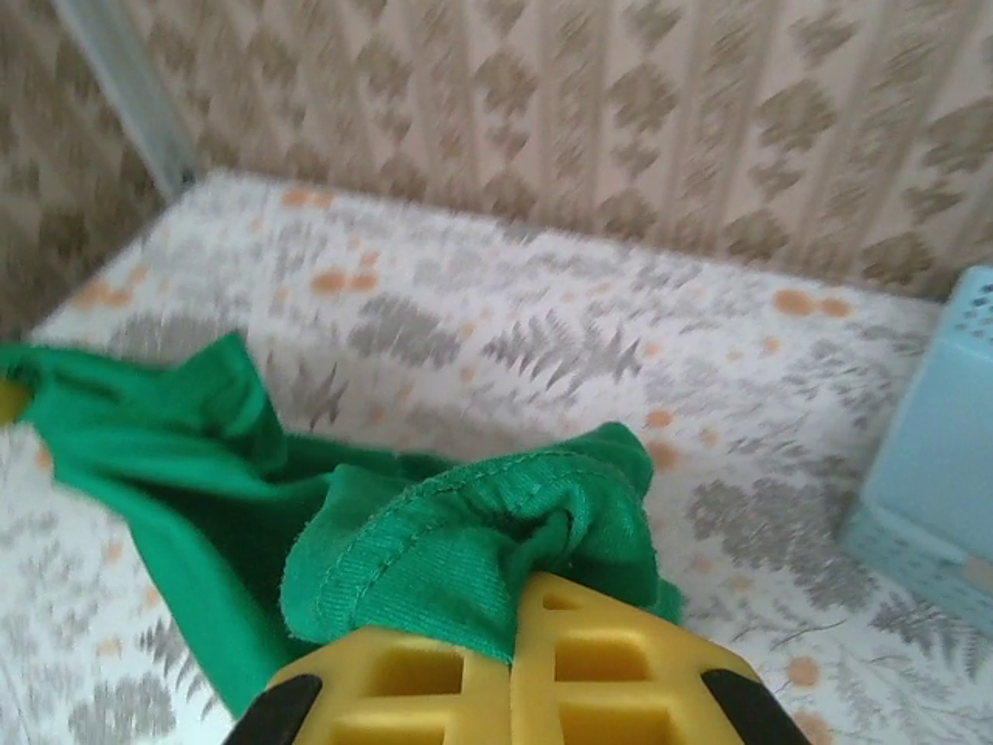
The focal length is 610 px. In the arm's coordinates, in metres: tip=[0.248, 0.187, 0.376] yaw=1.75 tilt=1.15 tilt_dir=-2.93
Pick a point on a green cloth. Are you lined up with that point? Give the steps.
Green cloth: pixel (456, 534)
Going straight down, the gripper lands at: (508, 603)
Offset right in the image: about -0.006 m
Offset up in the image: about 0.003 m
Image right, in the arm's axes = (cos(yaw), sin(yaw)) = (cos(1.75), sin(1.75)) = (-0.178, 0.984)
Image up, in the arm's axes = (-sin(yaw), cos(yaw)) = (-0.984, -0.178)
Move = offset right * image right + offset up * image up = -0.006 * (-0.178, 0.984) + 0.003 * (-0.984, -0.178) = (-0.002, -0.006) m
Goal = tip + move = (0.248, 0.187) + (-0.002, -0.006) = (0.246, 0.181) m
Distance to move = sqrt((-0.002)^2 + (-0.006)^2) = 0.006 m
Lined up (within 0.02 m)? 0.006 < 0.02, so yes
